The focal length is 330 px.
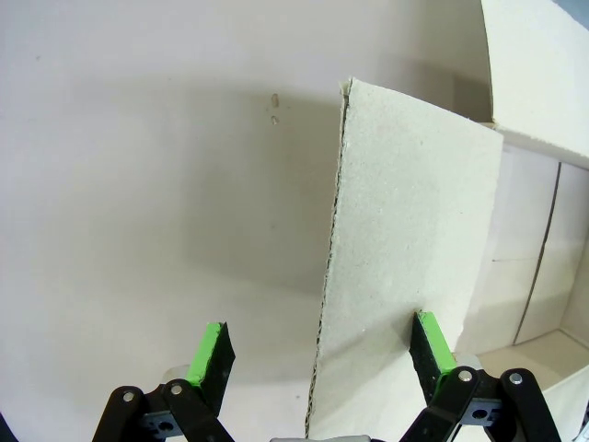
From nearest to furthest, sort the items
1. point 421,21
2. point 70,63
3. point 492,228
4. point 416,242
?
point 416,242
point 70,63
point 421,21
point 492,228

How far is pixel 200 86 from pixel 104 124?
7.5 cm

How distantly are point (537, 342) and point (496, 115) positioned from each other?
0.383 m

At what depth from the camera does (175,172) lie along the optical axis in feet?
0.739

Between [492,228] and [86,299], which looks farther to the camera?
[492,228]

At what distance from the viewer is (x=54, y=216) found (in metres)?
0.213

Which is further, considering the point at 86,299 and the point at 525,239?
the point at 525,239

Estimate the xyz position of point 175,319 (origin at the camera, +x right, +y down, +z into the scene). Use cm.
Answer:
(-9.8, 7.6, 25.6)

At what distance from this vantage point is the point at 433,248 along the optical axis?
0.467 ft

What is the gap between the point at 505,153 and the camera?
27.6 cm

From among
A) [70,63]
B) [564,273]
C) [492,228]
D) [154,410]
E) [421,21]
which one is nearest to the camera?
[154,410]

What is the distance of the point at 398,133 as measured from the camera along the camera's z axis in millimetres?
122

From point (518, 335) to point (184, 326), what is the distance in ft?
1.322

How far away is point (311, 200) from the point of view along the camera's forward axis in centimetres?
25.2

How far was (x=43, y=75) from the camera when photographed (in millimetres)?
181

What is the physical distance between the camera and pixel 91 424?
272 millimetres

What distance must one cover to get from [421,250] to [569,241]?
0.364 meters

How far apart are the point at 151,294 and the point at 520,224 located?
36.7cm

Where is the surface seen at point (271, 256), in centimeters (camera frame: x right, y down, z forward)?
(-1.8, 2.3, 25.8)

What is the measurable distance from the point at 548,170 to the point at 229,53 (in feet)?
1.131

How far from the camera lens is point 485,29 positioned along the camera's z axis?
154 millimetres

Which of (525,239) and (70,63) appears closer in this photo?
(70,63)

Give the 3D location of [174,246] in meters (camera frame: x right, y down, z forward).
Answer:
(-0.090, 0.015, 0.240)
